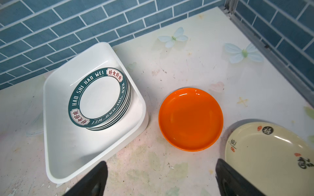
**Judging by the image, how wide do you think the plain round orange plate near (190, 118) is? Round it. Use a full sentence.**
The real-world width of the plain round orange plate near (190, 118) is close to 6 in.

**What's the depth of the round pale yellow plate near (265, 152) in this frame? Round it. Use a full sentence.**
Judging by eye, the round pale yellow plate near (265, 152) is 9 in from the camera.

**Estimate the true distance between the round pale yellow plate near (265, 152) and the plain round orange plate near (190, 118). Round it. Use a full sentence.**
The round pale yellow plate near (265, 152) and the plain round orange plate near (190, 118) sit about 6 in from each other.

